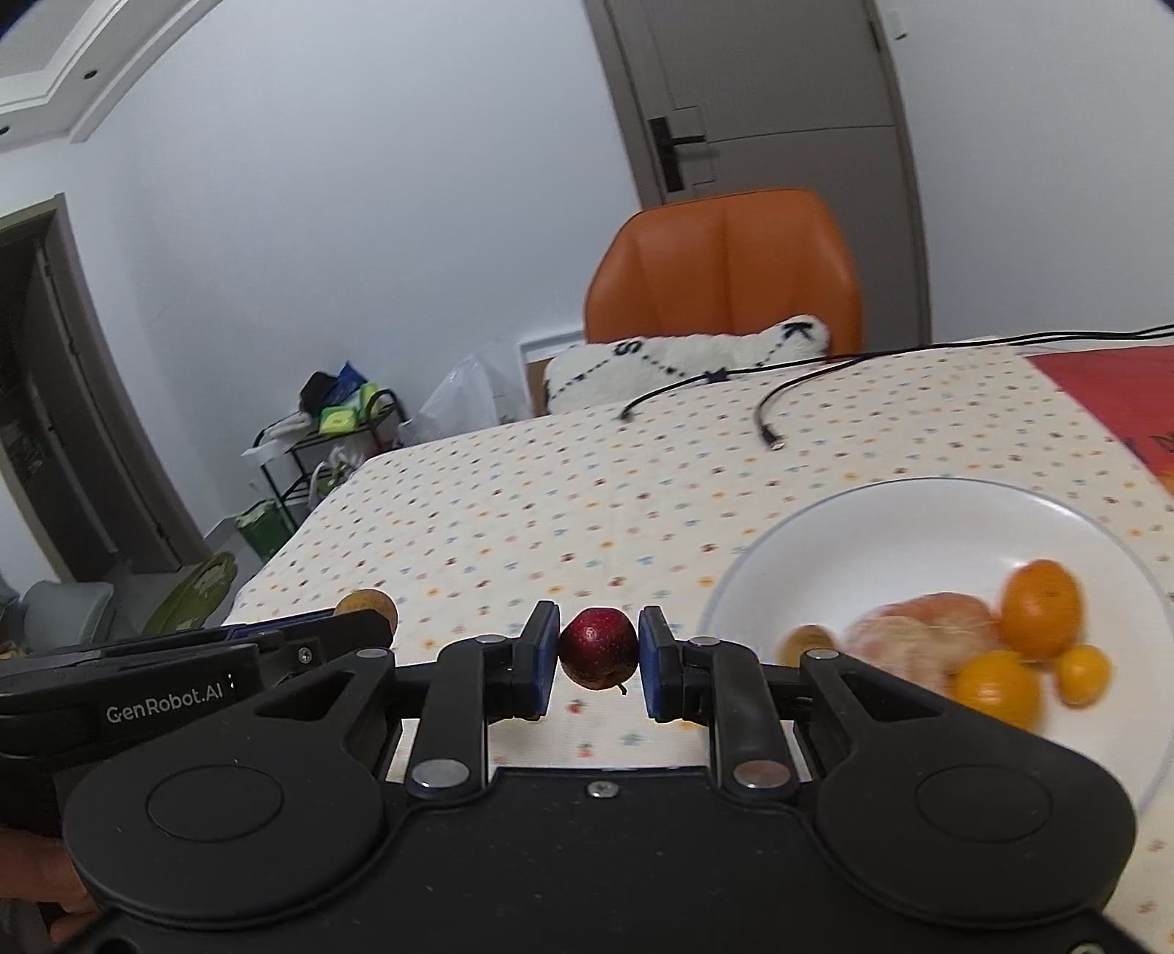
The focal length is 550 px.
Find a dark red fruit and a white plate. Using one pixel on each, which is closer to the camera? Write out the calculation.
Dark red fruit: pixel (596, 643), depth ≈ 12.7 cm
White plate: pixel (878, 544), depth ≈ 24.6 cm
Depths: 12.7 < 24.6
Closer: dark red fruit
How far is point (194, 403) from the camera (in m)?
2.029
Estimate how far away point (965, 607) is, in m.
0.192
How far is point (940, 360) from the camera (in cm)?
43.9
